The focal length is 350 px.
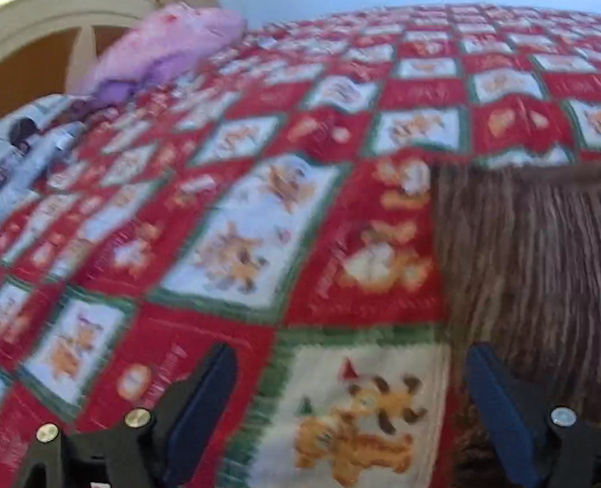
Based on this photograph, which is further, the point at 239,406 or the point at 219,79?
the point at 219,79

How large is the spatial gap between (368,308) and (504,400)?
98mm

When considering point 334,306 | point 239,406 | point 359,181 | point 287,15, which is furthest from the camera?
point 287,15

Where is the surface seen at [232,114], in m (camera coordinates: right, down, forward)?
(-0.088, -0.160, 0.411)

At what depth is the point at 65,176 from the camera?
1.660ft

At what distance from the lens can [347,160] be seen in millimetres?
278

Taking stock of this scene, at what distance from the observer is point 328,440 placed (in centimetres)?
12.2

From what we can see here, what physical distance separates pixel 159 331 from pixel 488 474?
6.91 inches

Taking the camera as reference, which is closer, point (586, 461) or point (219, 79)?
point (586, 461)

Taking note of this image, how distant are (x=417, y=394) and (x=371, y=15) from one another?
3.422 feet

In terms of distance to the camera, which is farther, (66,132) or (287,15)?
(287,15)

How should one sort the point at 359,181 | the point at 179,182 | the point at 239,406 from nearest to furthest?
the point at 239,406
the point at 359,181
the point at 179,182

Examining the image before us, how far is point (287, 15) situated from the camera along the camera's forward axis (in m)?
1.853

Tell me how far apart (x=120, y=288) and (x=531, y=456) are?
0.243 m

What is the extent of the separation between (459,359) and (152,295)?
178 mm

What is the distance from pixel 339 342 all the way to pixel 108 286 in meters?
0.174

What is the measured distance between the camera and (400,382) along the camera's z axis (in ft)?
0.438

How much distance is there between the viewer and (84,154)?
558mm

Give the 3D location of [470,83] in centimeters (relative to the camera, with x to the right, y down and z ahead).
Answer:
(18.4, -18.4, 32.8)

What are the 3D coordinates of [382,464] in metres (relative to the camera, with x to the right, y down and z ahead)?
(0.028, 0.083, 0.110)

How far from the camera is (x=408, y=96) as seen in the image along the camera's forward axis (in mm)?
340

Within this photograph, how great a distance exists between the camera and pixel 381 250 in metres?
0.192

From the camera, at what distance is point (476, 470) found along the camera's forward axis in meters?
0.085
